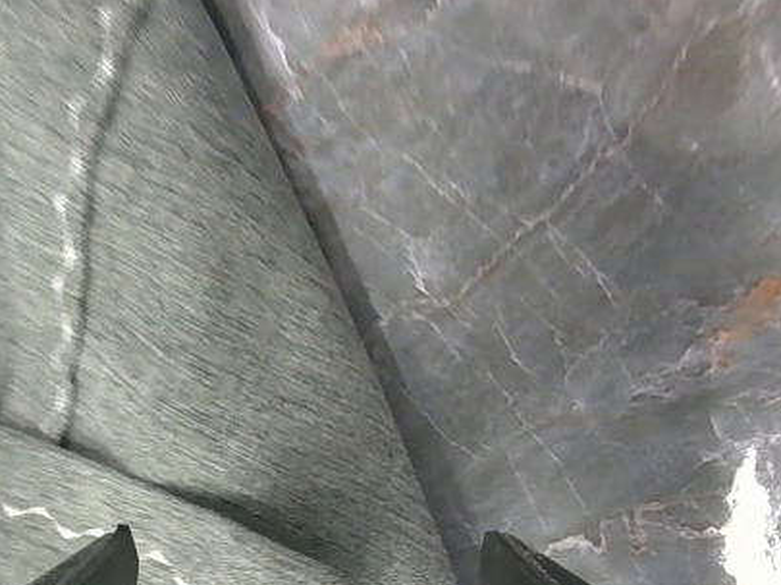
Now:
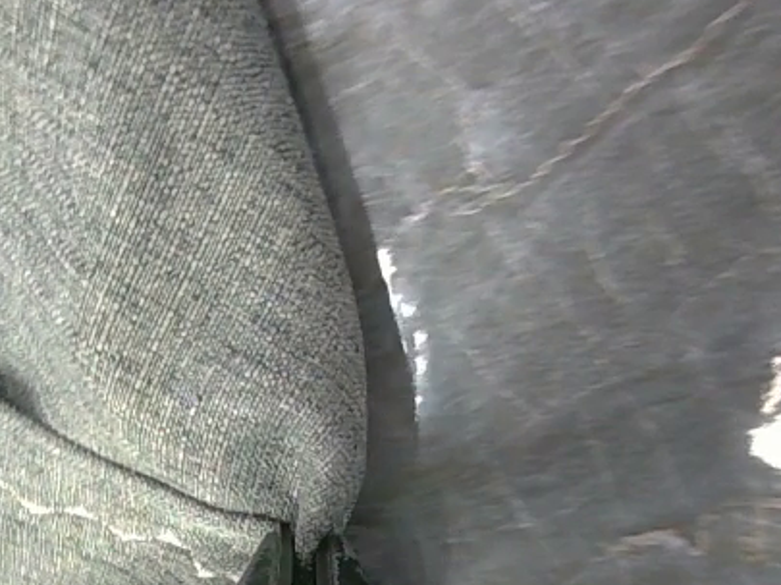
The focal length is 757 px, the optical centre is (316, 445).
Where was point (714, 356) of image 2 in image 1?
[593, 405]
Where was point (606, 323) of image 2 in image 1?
[519, 387]
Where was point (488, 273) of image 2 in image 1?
[435, 358]
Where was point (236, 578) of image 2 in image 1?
moved
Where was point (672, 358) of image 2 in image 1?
[565, 408]
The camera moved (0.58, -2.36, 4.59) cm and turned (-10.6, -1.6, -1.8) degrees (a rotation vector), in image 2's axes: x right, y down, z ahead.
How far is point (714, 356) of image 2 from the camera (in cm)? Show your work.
In image 1: (593, 405)
Lens distortion: small
Corrected for the turn = (593, 405) rotated by (10.6, 1.6, 1.8) degrees = (628, 270)
Shift in x = 628 - 714 = -86 px
Pixels from centre = 628 - 316 = 312 px
Depth = (focal length * move right - pixels from centre * move ahead) / shift = (757 * 0.58 - 312 * 4.59) / (-86) = (439.06 - 1432.08) / (-86) = -993.02 / (-86) = 11.5 cm
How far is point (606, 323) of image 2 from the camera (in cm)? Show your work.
In image 1: (519, 387)
Lens distortion: small
Corrected for the turn = (519, 387) rotated by (10.6, 1.6, 1.8) degrees = (553, 248)
Shift in y = 248 - 323 = -75 px
Pixels from centre = 248 - 445 = -197 px
Depth = (focal length * move down - pixels from centre * move ahead) / shift = (757 * (-2.36) - (-197) * 4.59) / (-75) = (-1786.52 - (-904.23)) / (-75) = -882.29 / (-75) = 11.8 cm
